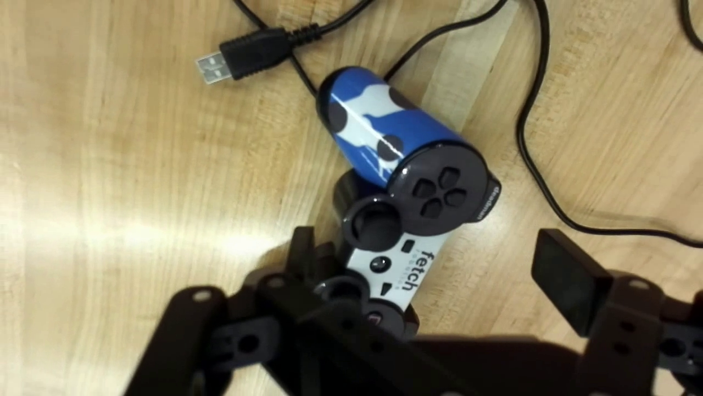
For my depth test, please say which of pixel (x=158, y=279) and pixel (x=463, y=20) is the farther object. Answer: Pixel (x=158, y=279).
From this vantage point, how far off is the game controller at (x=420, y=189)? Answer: 6.5 inches.
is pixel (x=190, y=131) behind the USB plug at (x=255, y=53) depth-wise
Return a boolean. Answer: True
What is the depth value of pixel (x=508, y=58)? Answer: 7.9 inches.
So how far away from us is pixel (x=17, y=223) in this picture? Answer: 9.0 inches.
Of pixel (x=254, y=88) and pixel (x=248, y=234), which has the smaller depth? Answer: Pixel (x=254, y=88).
